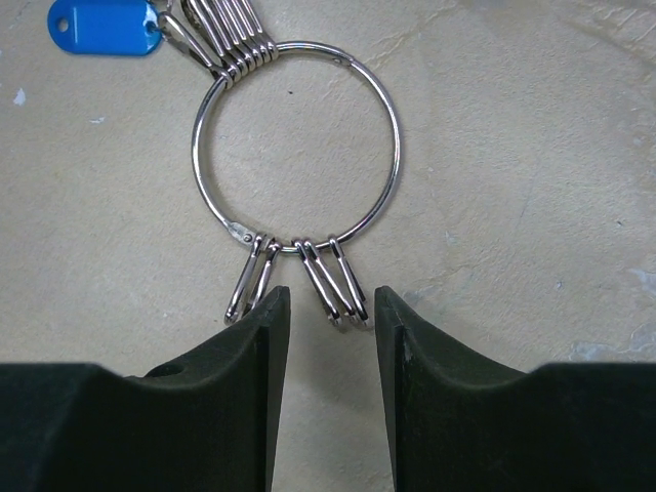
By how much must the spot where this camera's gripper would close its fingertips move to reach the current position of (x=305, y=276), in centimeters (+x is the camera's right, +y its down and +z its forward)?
(-1.1, -0.6, 1.6)

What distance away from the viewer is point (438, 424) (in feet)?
0.194

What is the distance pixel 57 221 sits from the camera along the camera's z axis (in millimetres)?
174

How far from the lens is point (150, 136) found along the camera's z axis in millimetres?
168

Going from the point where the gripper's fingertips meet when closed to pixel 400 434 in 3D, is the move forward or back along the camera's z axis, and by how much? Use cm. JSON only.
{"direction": "back", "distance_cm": 5.8}

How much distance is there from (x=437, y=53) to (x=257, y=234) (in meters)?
0.100

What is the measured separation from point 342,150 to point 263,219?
4.3 centimetres

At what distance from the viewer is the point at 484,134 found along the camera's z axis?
6.14 inches

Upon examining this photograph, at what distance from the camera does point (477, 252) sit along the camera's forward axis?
15.8 cm

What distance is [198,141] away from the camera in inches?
6.49

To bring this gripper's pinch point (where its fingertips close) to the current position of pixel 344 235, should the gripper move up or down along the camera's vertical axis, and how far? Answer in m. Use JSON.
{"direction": "up", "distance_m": 0.022}

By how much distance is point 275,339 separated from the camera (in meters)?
0.108

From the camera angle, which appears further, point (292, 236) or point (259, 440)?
point (292, 236)

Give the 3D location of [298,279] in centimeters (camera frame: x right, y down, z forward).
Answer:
(-1.5, 1.1, 16.5)

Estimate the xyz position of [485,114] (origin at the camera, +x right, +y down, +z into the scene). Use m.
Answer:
(0.058, -0.053, 0.156)

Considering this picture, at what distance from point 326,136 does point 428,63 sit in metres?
0.049

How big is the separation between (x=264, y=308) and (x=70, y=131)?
128 millimetres

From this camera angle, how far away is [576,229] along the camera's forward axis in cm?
15.4

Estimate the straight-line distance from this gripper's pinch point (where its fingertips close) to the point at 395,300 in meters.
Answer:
0.031

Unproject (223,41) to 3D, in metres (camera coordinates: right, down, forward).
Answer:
(-0.044, -0.083, 0.158)

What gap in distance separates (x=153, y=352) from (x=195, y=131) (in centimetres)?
9.5

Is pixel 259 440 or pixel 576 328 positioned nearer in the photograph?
pixel 259 440

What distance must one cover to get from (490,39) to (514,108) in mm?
28

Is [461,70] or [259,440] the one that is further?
[461,70]

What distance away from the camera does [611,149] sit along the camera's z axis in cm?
15.2
